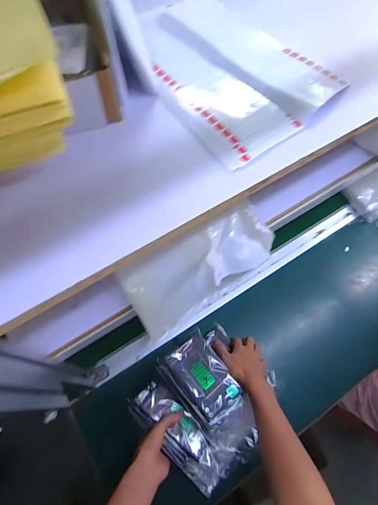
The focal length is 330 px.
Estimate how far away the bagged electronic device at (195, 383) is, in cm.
59.0
